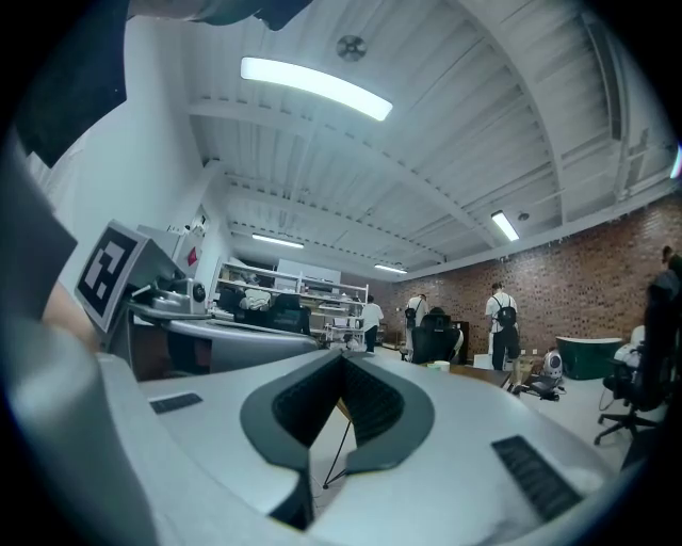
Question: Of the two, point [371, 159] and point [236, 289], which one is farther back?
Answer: point [236, 289]

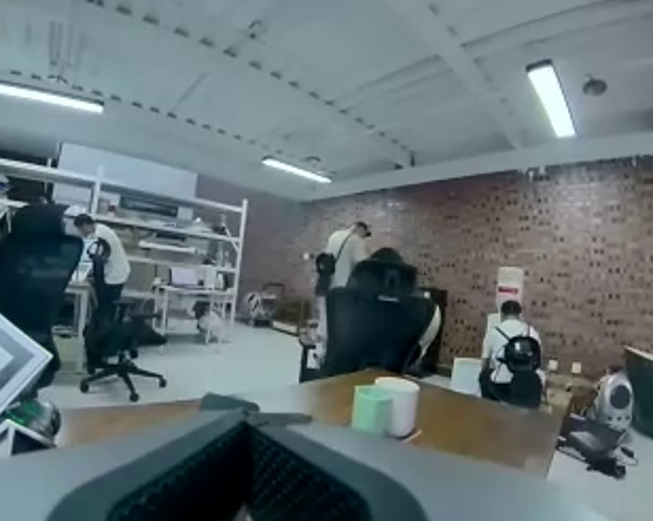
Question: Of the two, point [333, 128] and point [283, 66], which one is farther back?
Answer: point [333, 128]

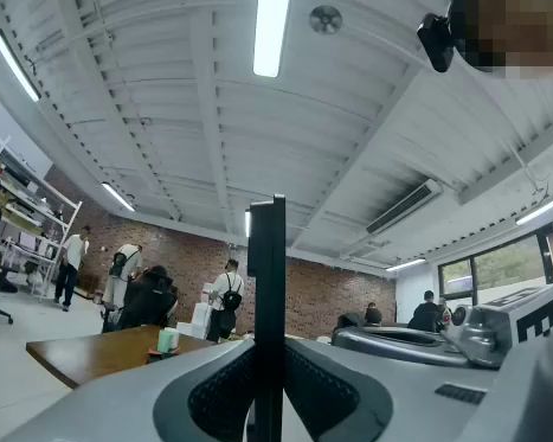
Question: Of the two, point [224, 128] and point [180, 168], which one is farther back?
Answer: point [180, 168]

